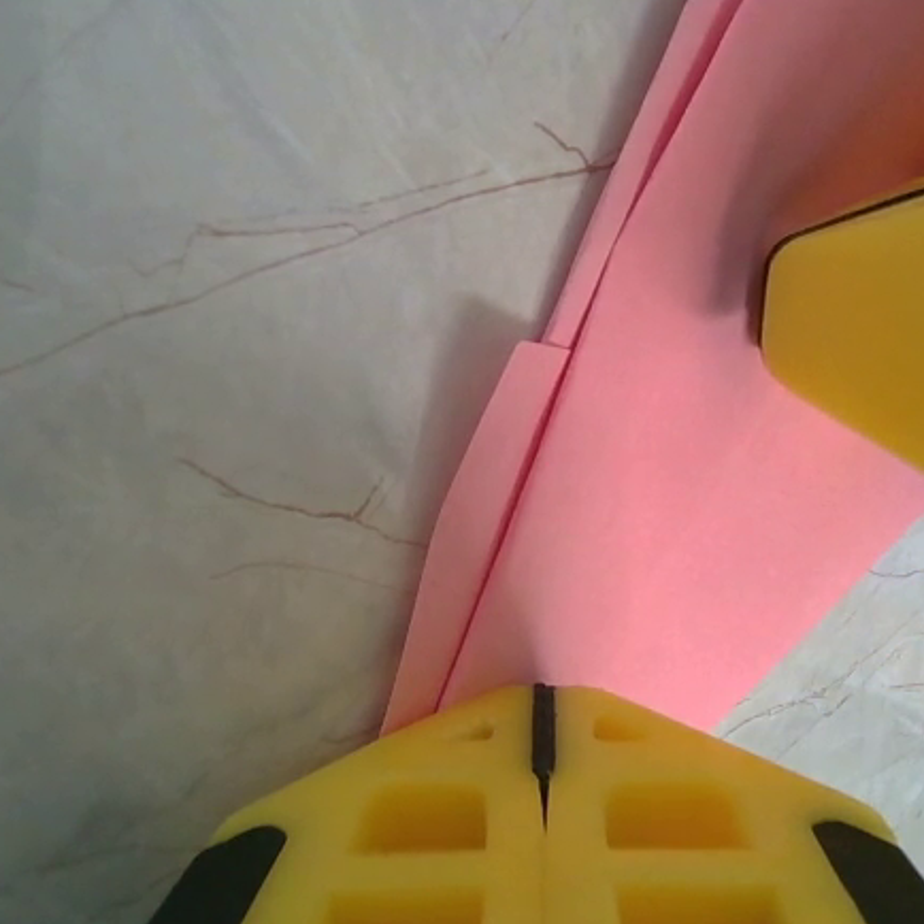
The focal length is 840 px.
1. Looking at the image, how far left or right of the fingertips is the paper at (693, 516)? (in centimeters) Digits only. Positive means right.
+1.9
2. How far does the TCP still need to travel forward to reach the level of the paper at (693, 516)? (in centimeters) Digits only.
2.1
